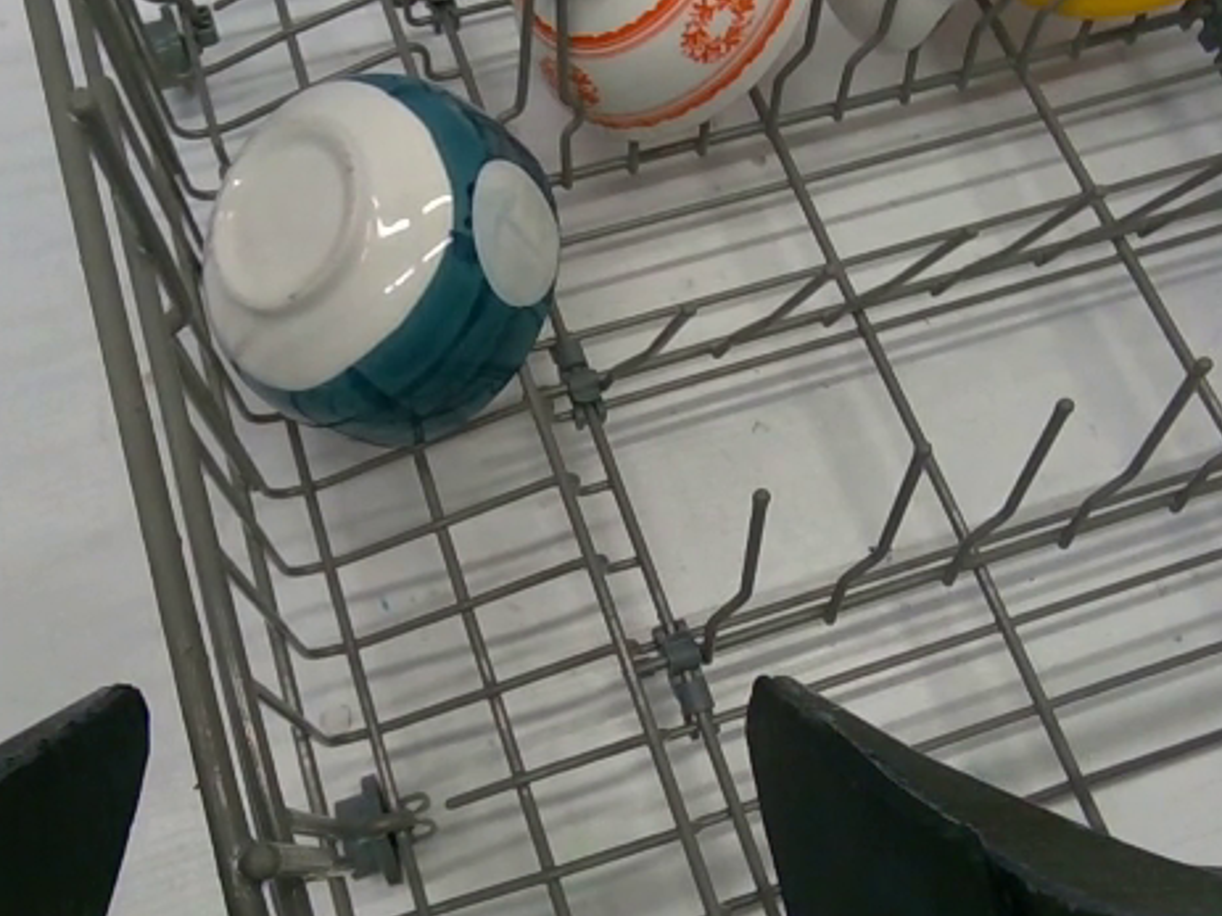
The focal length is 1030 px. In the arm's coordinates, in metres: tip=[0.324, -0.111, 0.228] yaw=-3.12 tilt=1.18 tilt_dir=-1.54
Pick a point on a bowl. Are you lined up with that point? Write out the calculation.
Bowl: at (378, 273)
Where the gripper would land if lowered straight down: (487, 809)
Offset right in the picture ≈ -0.029 m
Offset up in the picture ≈ 0.142 m
Picture right, in the arm's axes = (cos(yaw), sin(yaw)) = (cos(-3.12), sin(-3.12)) = (-1.000, -0.022)
Picture up, in the arm's axes = (-sin(yaw), cos(yaw)) = (0.022, -1.000)
Move = offset right × picture right + offset up × picture up = -0.029 × (-1.000, -0.022) + 0.142 × (0.022, -1.000) = (0.032, -0.141) m
Goal = tip + move = (0.324, -0.111) + (0.032, -0.141) = (0.356, -0.252) m
Distance to move = √(0.032² + (-0.141)²) = 0.145 m
Lined up (within 0.02 m)? 0.145 ≥ 0.02, so no
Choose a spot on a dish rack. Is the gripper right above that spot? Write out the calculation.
Dish rack: at (919, 405)
Where the gripper would land if lowered straight down: (487, 809)
Offset right in the picture ≈ 0.161 m
Offset up in the picture ≈ 0.145 m
Picture right, in the arm's axes = (cos(yaw), sin(yaw)) = (cos(-3.12), sin(-3.12)) = (-1.000, -0.022)
Picture up, in the arm's axes = (-sin(yaw), cos(yaw)) = (0.022, -1.000)
Move = offset right × picture right + offset up × picture up = 0.161 × (-1.000, -0.022) + 0.145 × (0.022, -1.000) = (-0.158, -0.149) m
Goal = tip + move = (0.324, -0.111) + (-0.158, -0.149) = (0.166, -0.260) m
Distance to move = √((-0.158)² + (-0.149)²) = 0.217 m
Lined up (within 0.02 m)? 0.217 ≥ 0.02, so no
